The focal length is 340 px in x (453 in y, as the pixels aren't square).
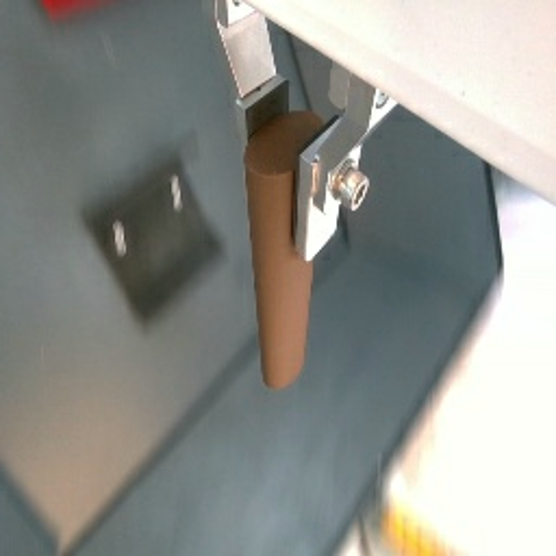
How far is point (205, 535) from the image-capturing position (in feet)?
1.30

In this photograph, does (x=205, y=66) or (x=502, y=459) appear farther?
(x=502, y=459)

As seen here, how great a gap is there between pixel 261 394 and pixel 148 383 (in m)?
0.15

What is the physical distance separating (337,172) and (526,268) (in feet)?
1.99

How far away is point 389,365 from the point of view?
1.620 feet

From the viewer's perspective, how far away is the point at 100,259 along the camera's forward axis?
1.223 feet

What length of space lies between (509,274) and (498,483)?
270 mm

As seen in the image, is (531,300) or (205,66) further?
(531,300)

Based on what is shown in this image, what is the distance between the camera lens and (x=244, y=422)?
17.58 inches

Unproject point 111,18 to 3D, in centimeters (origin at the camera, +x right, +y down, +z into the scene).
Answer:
(-17.1, -20.8, 35.9)

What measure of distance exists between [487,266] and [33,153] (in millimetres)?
613

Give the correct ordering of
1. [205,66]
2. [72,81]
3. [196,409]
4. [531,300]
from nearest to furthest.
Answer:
[72,81]
[205,66]
[196,409]
[531,300]

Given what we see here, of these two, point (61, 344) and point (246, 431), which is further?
point (246, 431)

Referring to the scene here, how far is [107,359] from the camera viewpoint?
1.266 ft

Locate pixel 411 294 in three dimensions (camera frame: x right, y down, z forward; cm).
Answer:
(22.5, 2.0, 54.3)

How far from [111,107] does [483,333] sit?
60.6 cm

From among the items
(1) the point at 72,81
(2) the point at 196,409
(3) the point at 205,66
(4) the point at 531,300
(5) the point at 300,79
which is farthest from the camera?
(4) the point at 531,300

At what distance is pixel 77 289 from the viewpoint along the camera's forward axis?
1.192ft

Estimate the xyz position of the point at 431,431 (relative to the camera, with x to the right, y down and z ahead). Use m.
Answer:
(0.257, 0.186, 0.542)

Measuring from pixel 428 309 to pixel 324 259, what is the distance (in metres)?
0.17

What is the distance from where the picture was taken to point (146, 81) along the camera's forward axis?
38.3 centimetres

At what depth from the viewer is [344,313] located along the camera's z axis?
1.701 feet

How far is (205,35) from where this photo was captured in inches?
16.34
